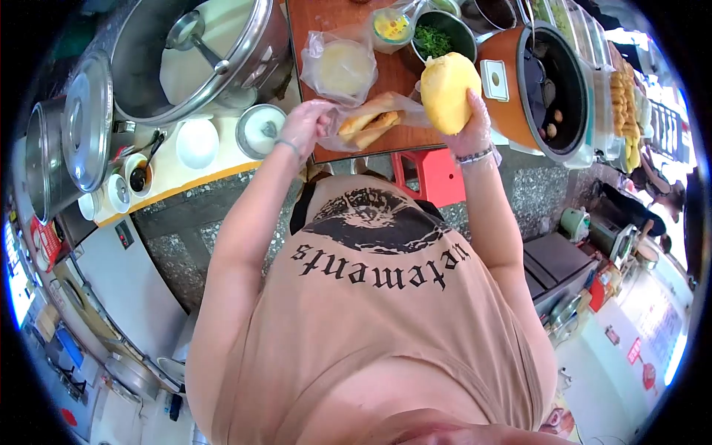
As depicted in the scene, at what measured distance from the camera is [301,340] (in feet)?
0.546

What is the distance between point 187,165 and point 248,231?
550 mm

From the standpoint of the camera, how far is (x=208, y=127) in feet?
1.763

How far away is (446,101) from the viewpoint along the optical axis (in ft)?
0.771

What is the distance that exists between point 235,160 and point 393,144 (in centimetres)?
54.7

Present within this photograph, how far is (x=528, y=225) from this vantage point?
70.80 inches

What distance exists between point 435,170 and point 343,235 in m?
0.809

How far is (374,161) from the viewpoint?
4.643ft

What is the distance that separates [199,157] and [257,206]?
0.496 metres

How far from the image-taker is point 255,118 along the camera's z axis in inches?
22.36

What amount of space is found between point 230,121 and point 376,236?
675 millimetres

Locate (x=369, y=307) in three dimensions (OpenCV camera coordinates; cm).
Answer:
(1.3, 7.2, 19.4)

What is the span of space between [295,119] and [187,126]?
471 mm

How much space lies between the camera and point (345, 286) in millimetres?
209

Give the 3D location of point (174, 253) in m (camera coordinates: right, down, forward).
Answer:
(-1.493, 0.227, 1.440)

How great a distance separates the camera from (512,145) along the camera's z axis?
539 millimetres

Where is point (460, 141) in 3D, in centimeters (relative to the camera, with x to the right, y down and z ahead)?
(16.2, -13.0, 30.7)

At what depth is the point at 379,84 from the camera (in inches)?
19.76
